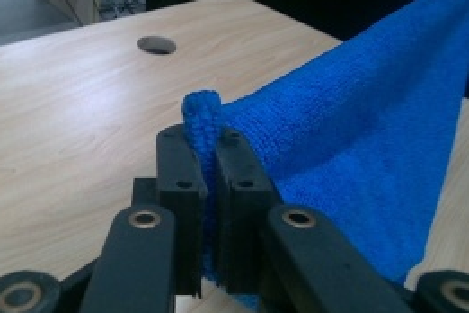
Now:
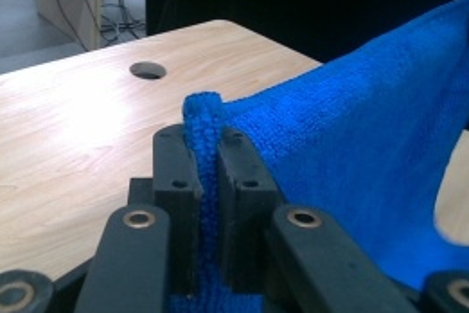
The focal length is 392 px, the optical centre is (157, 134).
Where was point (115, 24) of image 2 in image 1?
[115, 4]
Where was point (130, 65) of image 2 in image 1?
[137, 39]
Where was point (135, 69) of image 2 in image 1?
[143, 43]
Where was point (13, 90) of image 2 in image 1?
[10, 64]
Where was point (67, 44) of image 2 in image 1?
[65, 23]
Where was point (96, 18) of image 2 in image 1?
out of view
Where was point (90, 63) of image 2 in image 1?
[94, 37]
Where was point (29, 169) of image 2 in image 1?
[29, 151]
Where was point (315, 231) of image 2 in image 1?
on the gripper
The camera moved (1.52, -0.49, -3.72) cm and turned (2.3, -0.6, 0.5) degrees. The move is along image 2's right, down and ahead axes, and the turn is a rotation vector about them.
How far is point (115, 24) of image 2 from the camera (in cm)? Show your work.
In image 1: (115, 4)
Lens distortion: small
Corrected for the turn = (115, 4) rotated by (-2.3, 0.6, -0.5) degrees = (119, 22)
Parallax in x = 119 - 115 = 4 px, too small to triangulate
Depth ≈ 203.3 cm
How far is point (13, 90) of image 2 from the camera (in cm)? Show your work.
In image 1: (10, 64)
Lens distortion: small
Corrected for the turn = (10, 64) rotated by (-2.3, 0.6, -0.5) degrees = (15, 82)
Parallax in y = 82 - 90 = -8 px, too small to triangulate
Depth ≈ 45.2 cm
